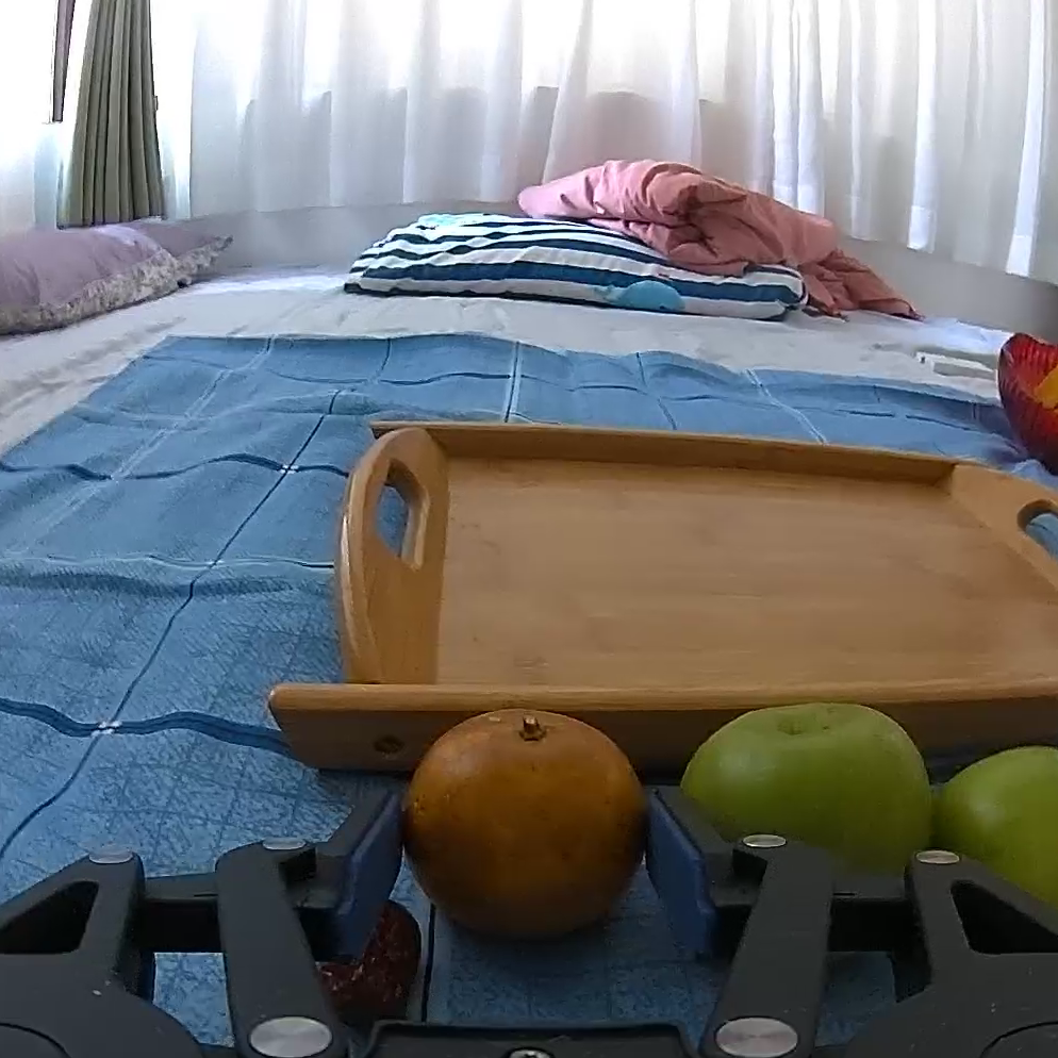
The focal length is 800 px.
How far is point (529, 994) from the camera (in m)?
0.151
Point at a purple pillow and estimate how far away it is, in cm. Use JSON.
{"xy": [42, 274], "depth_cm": 97.7}
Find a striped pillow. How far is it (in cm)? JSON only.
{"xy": [575, 265], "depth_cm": 108.5}
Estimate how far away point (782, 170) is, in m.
1.483
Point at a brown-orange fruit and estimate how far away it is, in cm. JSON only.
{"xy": [526, 822], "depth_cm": 13.6}
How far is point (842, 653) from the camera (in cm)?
27.3
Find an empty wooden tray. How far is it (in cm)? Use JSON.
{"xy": [745, 574], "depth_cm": 32.0}
